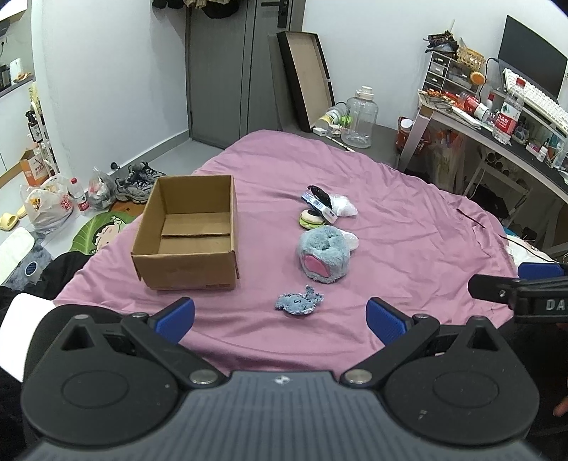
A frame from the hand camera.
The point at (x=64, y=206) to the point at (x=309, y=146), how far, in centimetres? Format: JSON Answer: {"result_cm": 125.5}
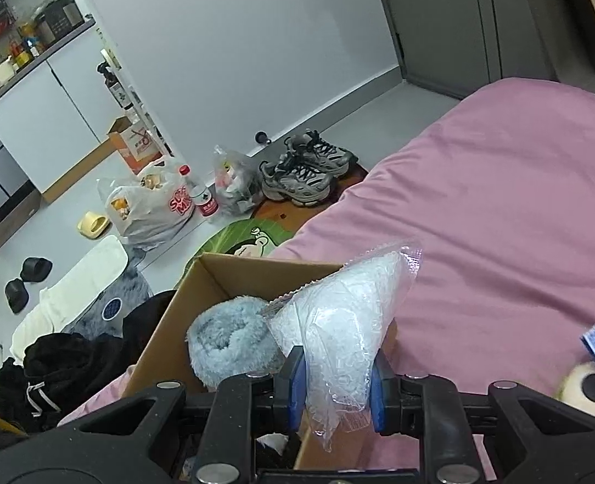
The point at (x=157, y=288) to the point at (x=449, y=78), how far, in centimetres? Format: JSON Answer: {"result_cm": 121.9}
